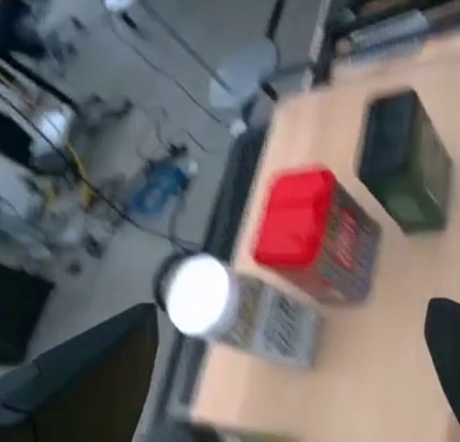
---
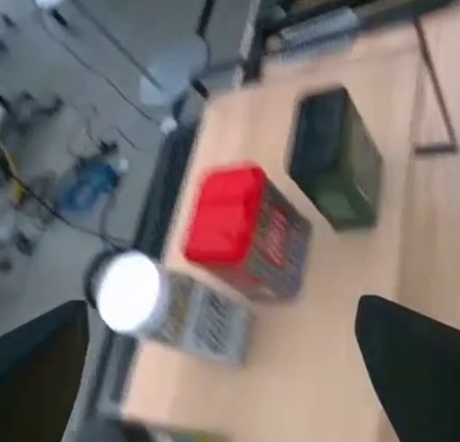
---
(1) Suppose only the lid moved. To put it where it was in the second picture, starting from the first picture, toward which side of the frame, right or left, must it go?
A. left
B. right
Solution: A
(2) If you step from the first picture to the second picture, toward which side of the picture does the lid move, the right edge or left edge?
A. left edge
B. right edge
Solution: A
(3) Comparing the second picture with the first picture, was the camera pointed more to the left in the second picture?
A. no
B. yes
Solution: A
